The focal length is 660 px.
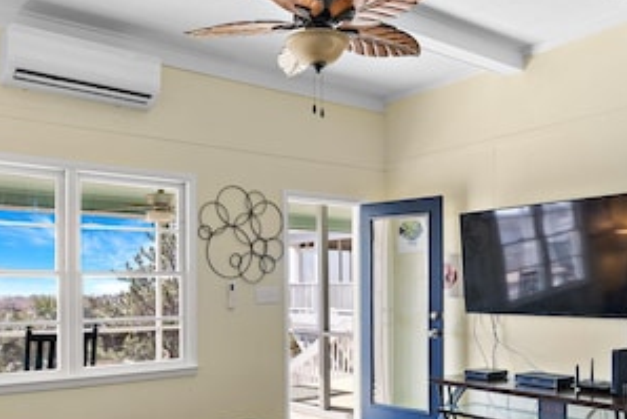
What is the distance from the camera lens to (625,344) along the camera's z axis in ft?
13.7

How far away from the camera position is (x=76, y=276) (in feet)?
13.8

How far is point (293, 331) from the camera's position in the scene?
6.90m

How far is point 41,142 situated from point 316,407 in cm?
399

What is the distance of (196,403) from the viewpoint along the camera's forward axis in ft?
15.0

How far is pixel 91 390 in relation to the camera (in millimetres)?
4135

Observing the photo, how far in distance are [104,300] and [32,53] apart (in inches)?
63.1

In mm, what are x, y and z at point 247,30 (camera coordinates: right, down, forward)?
(-291, -766, 2934)

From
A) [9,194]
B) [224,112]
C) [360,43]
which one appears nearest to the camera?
[360,43]

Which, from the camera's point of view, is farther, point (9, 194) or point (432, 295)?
point (432, 295)

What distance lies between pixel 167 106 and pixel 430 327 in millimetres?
2658

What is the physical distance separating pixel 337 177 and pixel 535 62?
1761 mm

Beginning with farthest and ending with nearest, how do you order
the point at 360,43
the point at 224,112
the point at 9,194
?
the point at 224,112 > the point at 9,194 > the point at 360,43

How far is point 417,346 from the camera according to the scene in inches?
215

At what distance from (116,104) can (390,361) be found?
3085 mm

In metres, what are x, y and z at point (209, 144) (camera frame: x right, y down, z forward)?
(-0.76, -0.46, 4.85)

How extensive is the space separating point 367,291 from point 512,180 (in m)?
1.60

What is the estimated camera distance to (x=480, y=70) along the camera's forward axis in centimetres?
518

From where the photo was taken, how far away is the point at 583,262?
425cm

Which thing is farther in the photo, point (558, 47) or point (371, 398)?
point (371, 398)

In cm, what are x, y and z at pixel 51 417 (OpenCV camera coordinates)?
(-163, 130, 396)

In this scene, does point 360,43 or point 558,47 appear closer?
point 360,43

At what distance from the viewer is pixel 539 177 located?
4.76 m
